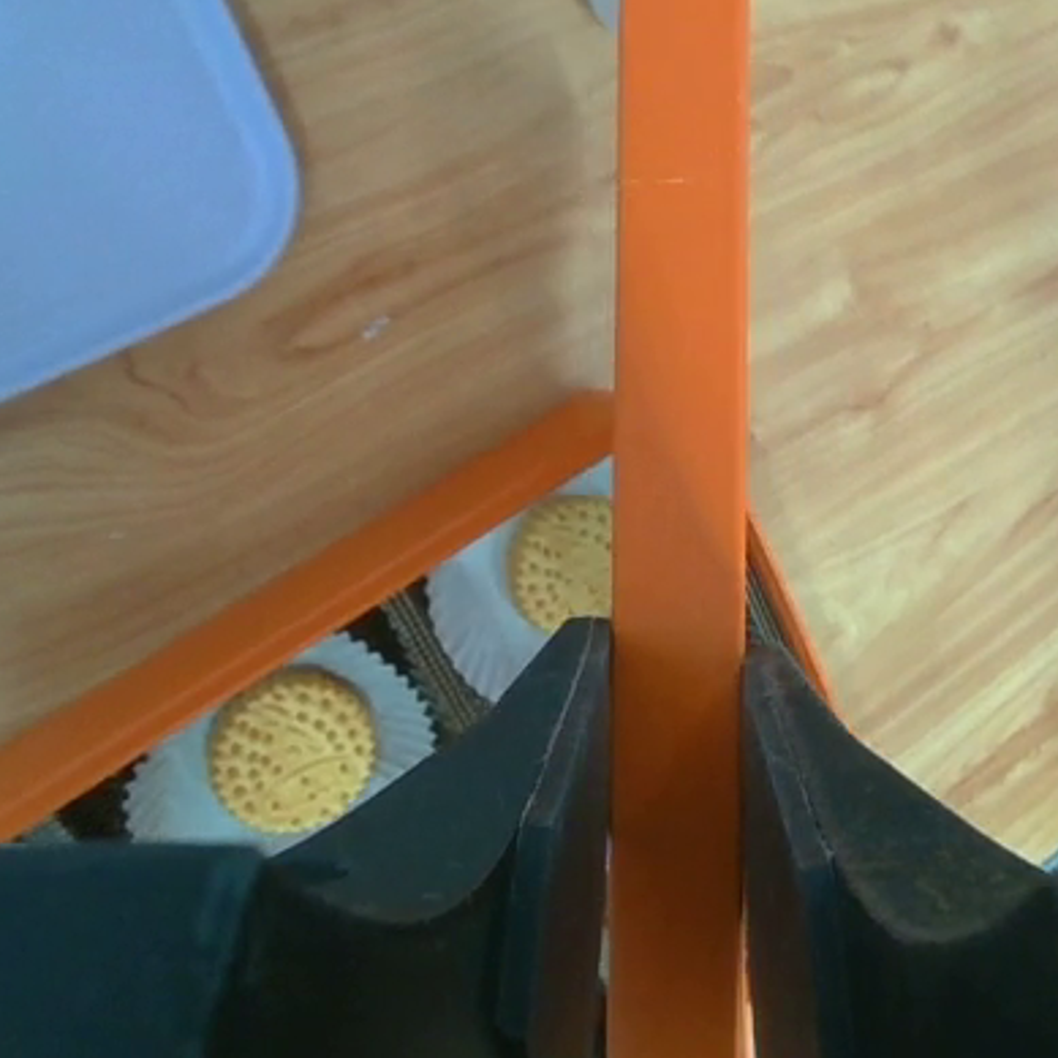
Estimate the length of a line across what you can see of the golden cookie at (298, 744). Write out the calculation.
True span ≈ 4.9 cm
Endpoints: (232, 811), (355, 688)
Span in pixels = √((355 - 232)² + (811 - 688)²) = 174 px
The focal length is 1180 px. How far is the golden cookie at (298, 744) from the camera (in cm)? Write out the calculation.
Depth = focal length × true span / span in pixels = 1180 × 4.9 / 174 = 33.2 cm
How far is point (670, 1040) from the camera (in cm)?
13.4
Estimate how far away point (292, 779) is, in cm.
34.9
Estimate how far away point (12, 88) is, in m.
0.300
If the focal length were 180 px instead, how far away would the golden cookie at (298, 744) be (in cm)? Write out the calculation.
Depth = focal length × true span / span in pixels = 180 × 4.9 / 174 = 5.1 cm
